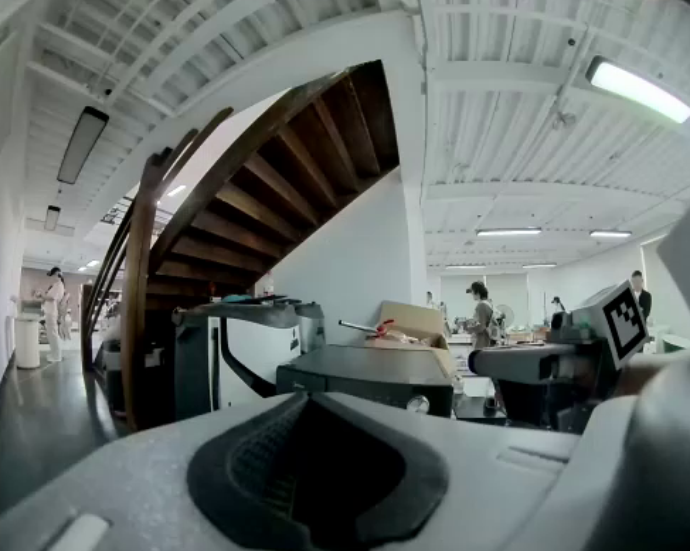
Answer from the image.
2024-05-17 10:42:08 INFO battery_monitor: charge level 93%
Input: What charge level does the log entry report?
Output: 93%
Input: If I'm looking through this camera, how far away is the spot at pixel (422, 262) in m?
Output: 2.69 m
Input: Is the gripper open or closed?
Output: It is not clear from this view.
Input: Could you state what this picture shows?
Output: The picture shows a white-walled workspace with a dark wooden staircase, assorted equipment and several people in the background.
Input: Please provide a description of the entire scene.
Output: The photograph shows a wide-angle view of a bright indoor workspace with white walls, a ribbed white ceiling and long ceiling lights. A dark wooden staircase rises across the middle, with various pieces of equipment and an open cardboard box below and beside it. Several people are standing in the background on both sides, and a pale surface with a black-rimmed opening fills the foreground.
